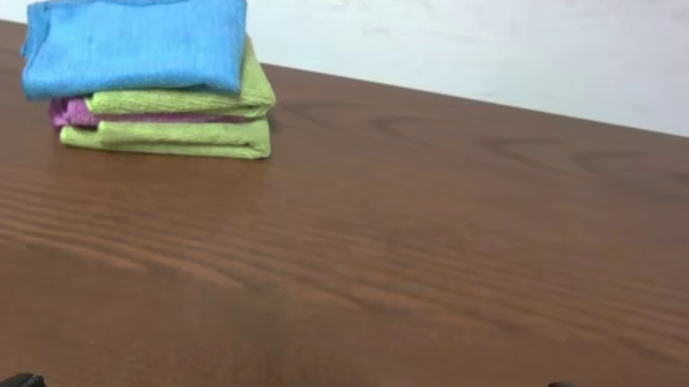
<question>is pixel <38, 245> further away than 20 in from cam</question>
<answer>no</answer>
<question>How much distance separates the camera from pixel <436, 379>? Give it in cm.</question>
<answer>29.2 cm or so.</answer>
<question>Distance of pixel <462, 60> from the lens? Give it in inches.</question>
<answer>Around 24.9 in.</answer>
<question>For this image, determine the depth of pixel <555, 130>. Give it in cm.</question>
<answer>It's about 59.4 cm away.</answer>
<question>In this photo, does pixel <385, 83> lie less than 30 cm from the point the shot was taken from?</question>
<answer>no</answer>
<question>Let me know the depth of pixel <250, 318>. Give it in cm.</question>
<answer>Pixel <250, 318> sits about 30.0 cm away.</answer>
